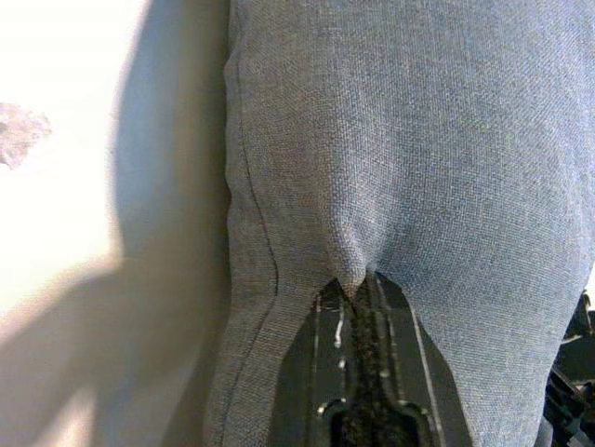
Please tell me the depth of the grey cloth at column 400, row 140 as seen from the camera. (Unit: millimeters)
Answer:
105
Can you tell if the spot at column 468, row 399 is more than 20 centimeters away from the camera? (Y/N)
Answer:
N
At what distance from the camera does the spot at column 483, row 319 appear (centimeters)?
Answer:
11.6
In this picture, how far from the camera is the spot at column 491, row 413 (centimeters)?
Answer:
11.8
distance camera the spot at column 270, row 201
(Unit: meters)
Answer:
0.125
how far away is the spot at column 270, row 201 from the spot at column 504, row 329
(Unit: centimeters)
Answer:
8.4
